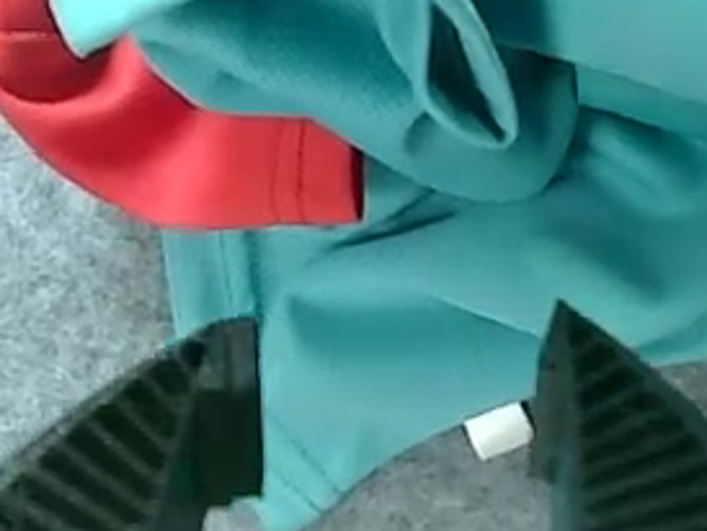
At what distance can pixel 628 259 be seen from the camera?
22.7 centimetres

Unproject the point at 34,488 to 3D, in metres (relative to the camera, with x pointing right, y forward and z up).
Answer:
(-0.028, 0.103, -0.019)

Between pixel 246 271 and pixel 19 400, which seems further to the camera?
pixel 19 400

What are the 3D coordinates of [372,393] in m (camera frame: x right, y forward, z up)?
(0.004, 0.251, -0.027)

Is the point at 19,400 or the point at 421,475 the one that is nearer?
the point at 421,475

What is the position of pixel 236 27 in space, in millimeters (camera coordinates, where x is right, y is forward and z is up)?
(-19, 187, 39)

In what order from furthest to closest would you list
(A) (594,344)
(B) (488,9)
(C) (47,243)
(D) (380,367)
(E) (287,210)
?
(C) (47,243) > (D) (380,367) > (E) (287,210) > (B) (488,9) > (A) (594,344)

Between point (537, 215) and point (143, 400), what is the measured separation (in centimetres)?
13.0

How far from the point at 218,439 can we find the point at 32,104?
122 mm

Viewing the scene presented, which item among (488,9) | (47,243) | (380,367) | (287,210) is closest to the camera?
(488,9)

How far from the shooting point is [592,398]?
11.8 cm

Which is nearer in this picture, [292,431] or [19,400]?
[292,431]

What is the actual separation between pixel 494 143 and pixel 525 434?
9.1 centimetres

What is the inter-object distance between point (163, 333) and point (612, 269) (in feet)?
0.364

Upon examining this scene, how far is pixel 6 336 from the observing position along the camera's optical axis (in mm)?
294

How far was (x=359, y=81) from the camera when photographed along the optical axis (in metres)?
0.189

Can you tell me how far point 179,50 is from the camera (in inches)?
7.74

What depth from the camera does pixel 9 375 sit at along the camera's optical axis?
29.5 centimetres

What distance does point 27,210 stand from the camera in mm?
289

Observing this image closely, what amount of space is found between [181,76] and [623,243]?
92 millimetres

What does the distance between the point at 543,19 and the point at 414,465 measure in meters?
0.125

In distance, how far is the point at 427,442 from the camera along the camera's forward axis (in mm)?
261

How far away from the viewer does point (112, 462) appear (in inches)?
4.25
